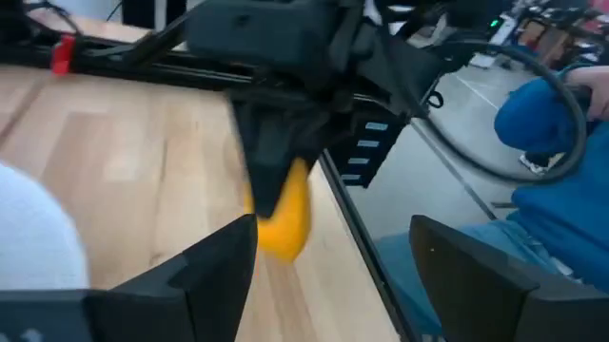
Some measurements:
- Which one is closer up, point <319, 202> or point <289, 227>?
= point <289, 227>
- Let me know the depth of point <95, 156>. I need it in centimeters. Number only.
= 28
- What is the depth value of point <17, 45>? I need it in centimeters. Number only.
= 33
- Give me the range from the camera to point <114, 243>. I need it in centimeters. Number only.
= 23
- Taking depth into account, what's the distance between point <114, 243> and point <95, 156>? I need it in centimeters. Number only.
= 10
- What depth would a depth sensor at the camera report for point <226, 79>? I need it in centimeters. Number only.
= 41
- How far is point <135, 141> from where the picture was taken? I need it in centimeters. Number only.
= 31
